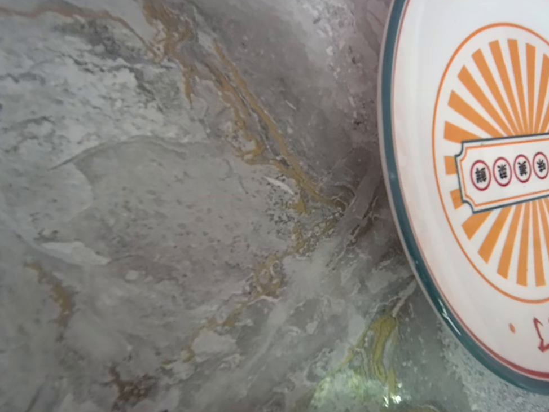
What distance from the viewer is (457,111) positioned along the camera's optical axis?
0.490 feet

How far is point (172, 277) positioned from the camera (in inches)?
4.62

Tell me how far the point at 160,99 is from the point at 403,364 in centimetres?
11.9

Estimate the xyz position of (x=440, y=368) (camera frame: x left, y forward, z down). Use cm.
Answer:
(-6.7, 14.2, 6.2)

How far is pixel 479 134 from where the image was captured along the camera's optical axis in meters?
0.15

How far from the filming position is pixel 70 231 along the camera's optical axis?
112 millimetres

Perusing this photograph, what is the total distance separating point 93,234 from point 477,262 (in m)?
0.14

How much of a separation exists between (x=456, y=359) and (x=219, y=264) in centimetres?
10.4

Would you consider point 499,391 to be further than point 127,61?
Yes

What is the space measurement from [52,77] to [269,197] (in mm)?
63

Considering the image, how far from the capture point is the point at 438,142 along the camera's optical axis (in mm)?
144

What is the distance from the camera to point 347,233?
5.31 inches

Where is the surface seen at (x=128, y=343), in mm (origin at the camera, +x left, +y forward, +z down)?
(38, 112, 35)

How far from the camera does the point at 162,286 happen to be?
116mm

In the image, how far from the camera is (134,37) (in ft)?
0.40

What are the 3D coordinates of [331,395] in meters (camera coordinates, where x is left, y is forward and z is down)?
(-0.020, 0.127, 0.061)

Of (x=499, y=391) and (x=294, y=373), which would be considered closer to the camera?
(x=294, y=373)

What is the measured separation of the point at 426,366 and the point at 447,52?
0.12 m

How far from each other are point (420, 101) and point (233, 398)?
0.383 ft

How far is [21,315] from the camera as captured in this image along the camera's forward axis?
10.7 cm

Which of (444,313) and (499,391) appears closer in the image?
(444,313)
